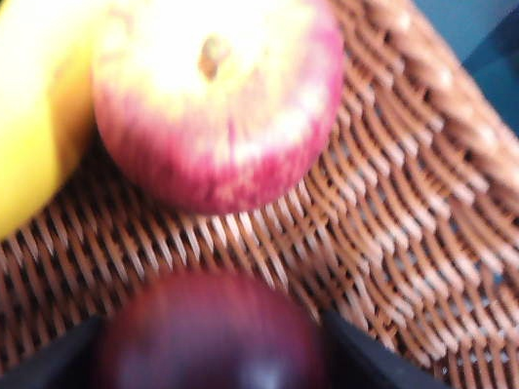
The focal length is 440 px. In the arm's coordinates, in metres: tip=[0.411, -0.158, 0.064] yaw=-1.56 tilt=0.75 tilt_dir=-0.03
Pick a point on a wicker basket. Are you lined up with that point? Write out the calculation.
Wicker basket: pixel (402, 209)
Where the gripper would land if lowered straight down: (217, 325)
Offset right in the image ≈ 0.057 m
Offset up in the image ≈ 0.035 m
Image right, in the arm's axes = (cos(yaw), sin(yaw)) = (cos(-1.56), sin(-1.56)) = (0.011, -1.000)
Image up, in the arm's axes = (-sin(yaw), cos(yaw)) = (1.000, 0.011)
Move = offset right × image right + offset up × image up = 0.057 × (0.011, -1.000) + 0.035 × (1.000, 0.011) = (0.036, -0.057) m
Goal = tip + move = (0.411, -0.158) + (0.036, -0.057) = (0.447, -0.215) m
Length of the move = √(0.036² + (-0.057)²) = 0.067 m
Lined up (within 0.02 m)? 0.067 ≥ 0.02, so no
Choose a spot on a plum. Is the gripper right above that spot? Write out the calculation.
Plum: pixel (212, 366)
Where the gripper would land if lowered straight down: (217, 325)
Offset right in the image ≈ -0.002 m
Offset up in the image ≈ -0.013 m
Image right, in the arm's axes = (cos(yaw), sin(yaw)) = (cos(-1.56), sin(-1.56)) = (0.011, -1.000)
Image up, in the arm's axes = (-sin(yaw), cos(yaw)) = (1.000, 0.011)
Move = offset right × image right + offset up × image up = -0.002 × (0.011, -1.000) + (-0.013) × (1.000, 0.011) = (-0.013, 0.002) m
Goal = tip + move = (0.411, -0.158) + (-0.013, 0.002) = (0.398, -0.156) m
Length of the move = √((-0.013)² + 0.002²) = 0.013 m
Lined up (within 0.02 m)? 0.013 < 0.02, so yes
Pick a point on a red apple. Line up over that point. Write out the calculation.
Red apple: pixel (217, 93)
Where the gripper would land if lowered straight down: (217, 325)
Offset right in the image ≈ 0.000 m
Offset up in the image ≈ 0.048 m
Image right, in the arm's axes = (cos(yaw), sin(yaw)) = (cos(-1.56), sin(-1.56)) = (0.011, -1.000)
Image up, in the arm's axes = (-sin(yaw), cos(yaw)) = (1.000, 0.011)
Move = offset right × image right + offset up × image up = 0.000 × (0.011, -1.000) + 0.048 × (1.000, 0.011) = (0.048, 0.001) m
Goal = tip + move = (0.411, -0.158) + (0.048, 0.001) = (0.459, -0.157) m
Length of the move = √(0.048² + 0.001²) = 0.048 m
Lined up to begin with (within 0.02 m)? 0.048 ≥ 0.02, so no
